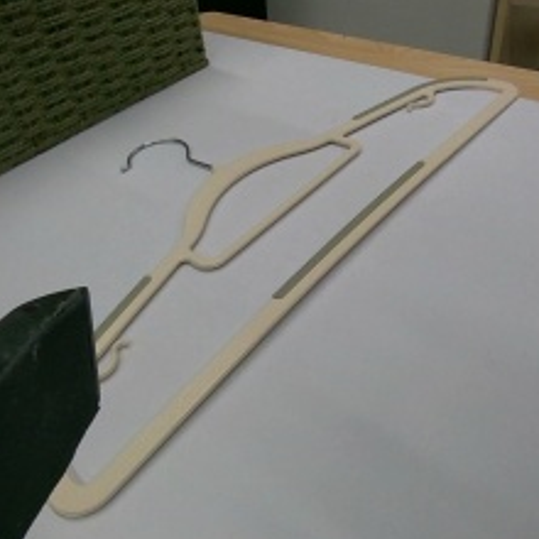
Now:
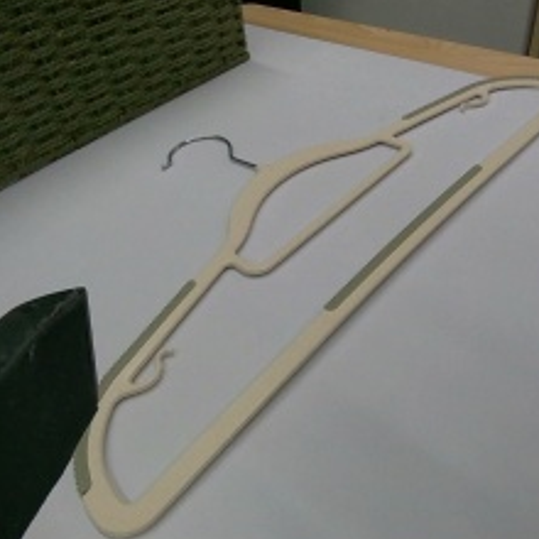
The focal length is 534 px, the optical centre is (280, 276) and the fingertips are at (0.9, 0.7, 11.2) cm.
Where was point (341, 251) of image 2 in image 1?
[291, 244]
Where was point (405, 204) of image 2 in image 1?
[352, 199]
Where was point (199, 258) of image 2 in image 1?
[156, 255]
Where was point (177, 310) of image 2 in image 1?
[133, 304]
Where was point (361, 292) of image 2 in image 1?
[308, 281]
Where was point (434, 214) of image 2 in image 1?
[379, 207]
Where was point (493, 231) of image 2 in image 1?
[434, 223]
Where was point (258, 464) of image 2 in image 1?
[207, 445]
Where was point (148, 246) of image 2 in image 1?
[106, 245]
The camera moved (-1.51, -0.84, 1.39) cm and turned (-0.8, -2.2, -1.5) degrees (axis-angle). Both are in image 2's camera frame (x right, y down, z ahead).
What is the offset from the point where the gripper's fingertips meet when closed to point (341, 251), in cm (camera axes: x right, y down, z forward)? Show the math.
In image 1: (291, 244)
Lens distortion: small
With the camera's turn undone = (291, 244) rotated by (0.8, 2.2, 1.5) degrees = (312, 237)
Shift in x = 312 - 341 = -29 px
Pixels from centre = 312 - 280 = 32 px
Depth = (focal length · move right - pixels from centre · move ahead) / shift = (534 · (-1.51) - 32 · 1.39) / (-29) = (-806.34 - 44.48) / (-29) = -850.82 / (-29) = 29.3 cm
Right of the camera = (x - centre x) · depth / focal length = (341 - 280) · 29.3 / 534 = 3.3 cm
Down from the camera = (y - centre y) · depth / focal length = (251 - 276) · 29.3 / 534 = -1.4 cm
Offset = (right, down, depth) - fingertips = (3.3, -1.4, 29.3) - (0.9, 0.7, 11.2) = (2.4, -2.1, 18.1) cm
If I closed now, would that point be between the fingertips? no
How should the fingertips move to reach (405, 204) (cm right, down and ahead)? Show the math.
In image 1: (352, 199)
Lens distortion: small
With the camera's turn undone = (352, 199) rotated by (0.8, 2.2, 1.5) degrees = (375, 193)
Shift in x = 375 - 405 = -30 px
Pixels from centre = 375 - 280 = 95 px
Depth = (focal length · move right - pixels from centre · move ahead) / shift = (534 · (-1.51) - 95 · 1.39) / (-30) = (-806.34 - 132.05) / (-30) = -938.39 / (-30) = 31.3 cm
Right of the camera = (x - centre x) · depth / focal length = (405 - 280) · 31.3 / 534 = 7.3 cm
Down from the camera = (y - centre y) · depth / focal length = (204 - 276) · 31.3 / 534 = -4.2 cm
Offset = (right, down, depth) - fingertips = (7.3, -4.2, 31.3) - (0.9, 0.7, 11.2) = (6.4, -4.9, 20.1) cm
If I closed now, would that point be between the fingertips? no
